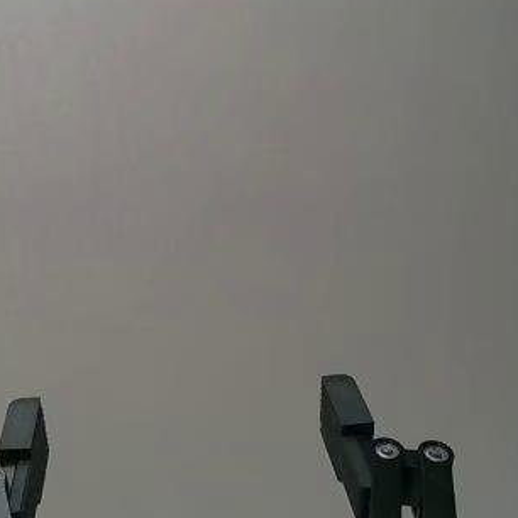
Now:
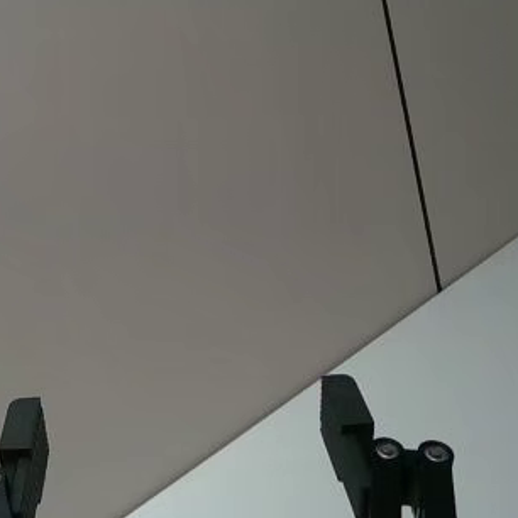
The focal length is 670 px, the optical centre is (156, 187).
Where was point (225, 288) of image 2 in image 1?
[517, 497]
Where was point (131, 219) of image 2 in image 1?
[452, 430]
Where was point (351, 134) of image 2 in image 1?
out of view
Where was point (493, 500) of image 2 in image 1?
out of view
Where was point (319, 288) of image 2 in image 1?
out of view
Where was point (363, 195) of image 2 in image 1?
out of view
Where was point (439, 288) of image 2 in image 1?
out of view
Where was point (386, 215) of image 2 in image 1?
out of view
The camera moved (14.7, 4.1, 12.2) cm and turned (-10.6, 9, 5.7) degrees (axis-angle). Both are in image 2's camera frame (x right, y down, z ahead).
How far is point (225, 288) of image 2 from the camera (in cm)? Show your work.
Match in image 1: (517, 497)
Lens distortion: too large to triangulate
Depth: about 40.2 cm
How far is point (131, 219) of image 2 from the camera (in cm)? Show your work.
Match in image 1: (452, 430)
Lens distortion: small
Corrected for the turn = (452, 430) rotated by (10.6, -9, -5.7) degrees = (338, 266)
Shift in x = 338 - 131 = 207 px
Pixels from centre = 338 - 156 = 182 px
Depth = (focal length * move right - pixels from centre * move ahead) / shift = (670 * 14.7 - 182 * 12.2) / 207 = (9849 - 2220.4) / 207 = 7628.6 / 207 = 36.9 cm
